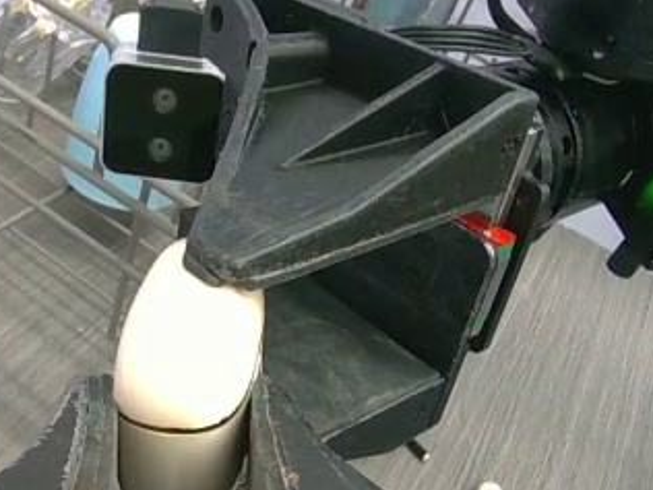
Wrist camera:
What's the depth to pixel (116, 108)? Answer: 27.1 cm.
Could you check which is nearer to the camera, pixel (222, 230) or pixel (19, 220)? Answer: It looks like pixel (222, 230) is nearer.
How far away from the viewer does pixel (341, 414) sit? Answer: It's roughly 18.5 cm from the lens.
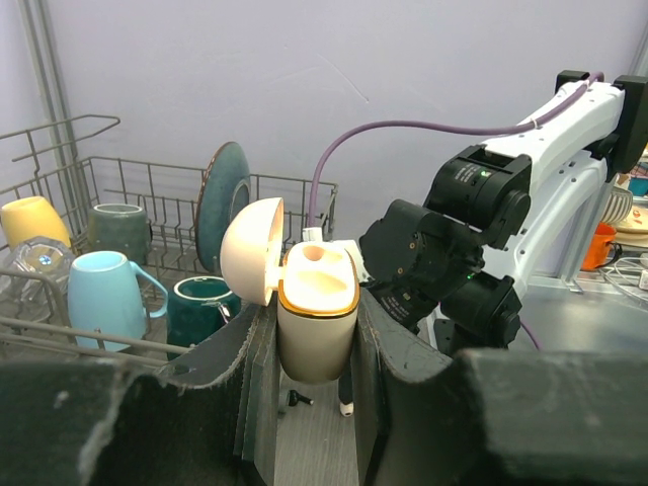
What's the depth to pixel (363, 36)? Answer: 65.1 cm.
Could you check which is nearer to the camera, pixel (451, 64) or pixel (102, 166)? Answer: It looks like pixel (451, 64) is nearer.
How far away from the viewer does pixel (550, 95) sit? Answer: It's roughly 65.6 cm from the lens.
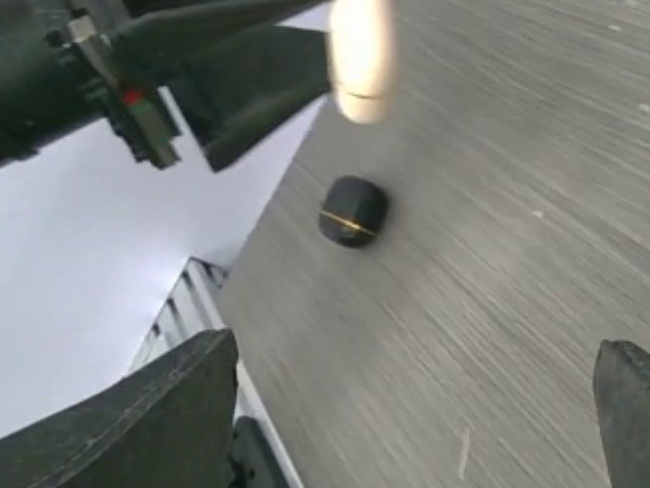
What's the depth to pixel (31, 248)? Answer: 67.1 cm.
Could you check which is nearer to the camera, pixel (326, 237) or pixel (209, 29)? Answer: It looks like pixel (209, 29) is nearer.
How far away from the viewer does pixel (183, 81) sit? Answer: It's roughly 32.5 cm from the lens.
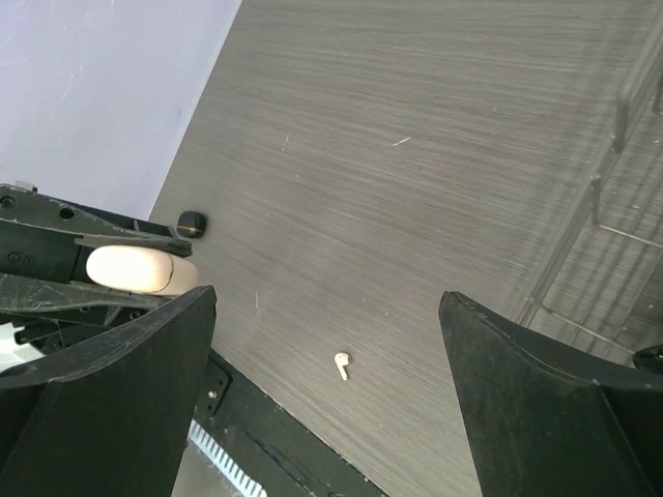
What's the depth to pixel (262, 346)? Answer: 55.7 cm.
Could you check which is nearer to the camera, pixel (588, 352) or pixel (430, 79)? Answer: It looks like pixel (588, 352) is nearer.
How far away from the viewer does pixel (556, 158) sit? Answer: It's roughly 41.1 cm from the lens.
